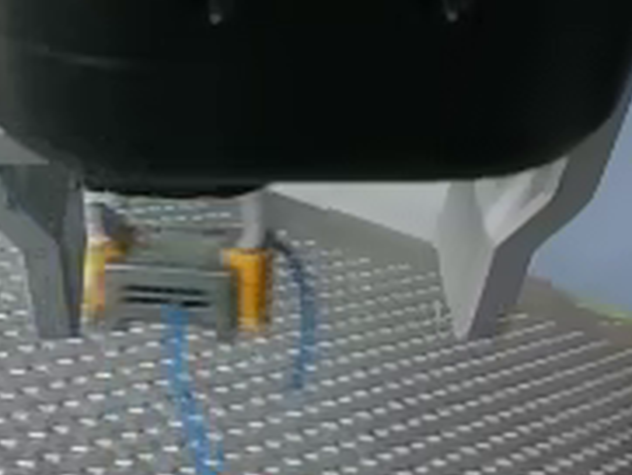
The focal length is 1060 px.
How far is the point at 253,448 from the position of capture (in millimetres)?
510

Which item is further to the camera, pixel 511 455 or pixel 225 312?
pixel 511 455

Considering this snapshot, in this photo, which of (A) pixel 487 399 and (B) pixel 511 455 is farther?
(A) pixel 487 399

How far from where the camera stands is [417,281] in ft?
2.431

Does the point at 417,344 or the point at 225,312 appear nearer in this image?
the point at 225,312

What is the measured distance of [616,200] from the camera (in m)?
1.074

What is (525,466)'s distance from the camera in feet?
1.932

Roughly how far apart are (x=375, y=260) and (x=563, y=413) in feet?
0.541

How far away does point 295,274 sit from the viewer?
654mm

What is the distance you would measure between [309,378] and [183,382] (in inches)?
3.15

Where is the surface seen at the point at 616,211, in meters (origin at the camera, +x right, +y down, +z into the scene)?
(0.286, -0.025, 1.067)

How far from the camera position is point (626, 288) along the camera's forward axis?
1013 millimetres

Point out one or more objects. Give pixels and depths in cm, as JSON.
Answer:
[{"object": "held connector", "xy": [179, 291], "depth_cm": 37.4}]

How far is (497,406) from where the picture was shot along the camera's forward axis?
632 millimetres

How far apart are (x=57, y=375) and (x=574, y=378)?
0.352 m

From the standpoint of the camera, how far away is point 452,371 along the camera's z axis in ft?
2.129

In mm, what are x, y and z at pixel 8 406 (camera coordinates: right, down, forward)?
(-138, 77, 465)

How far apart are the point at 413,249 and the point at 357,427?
0.248m
